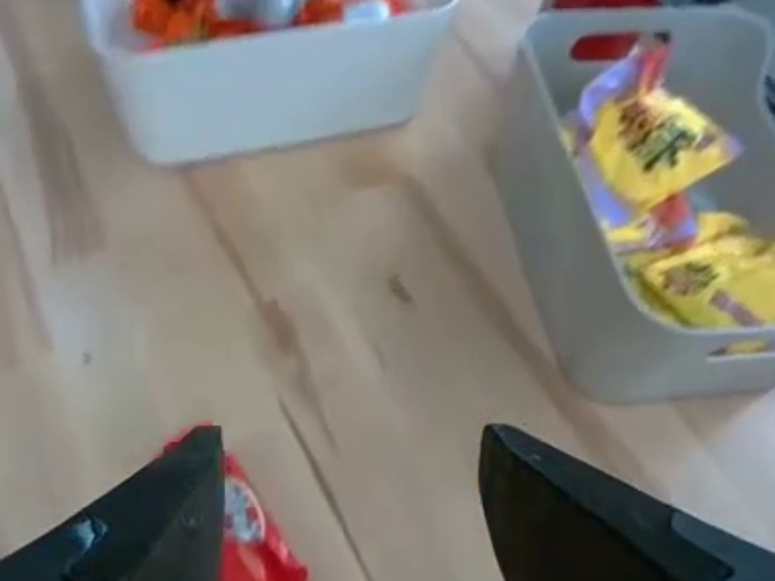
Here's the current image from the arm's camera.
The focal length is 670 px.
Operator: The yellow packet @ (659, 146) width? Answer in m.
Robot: approximately 0.058 meters
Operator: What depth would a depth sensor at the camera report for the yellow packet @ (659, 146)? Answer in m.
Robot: approximately 0.325 meters
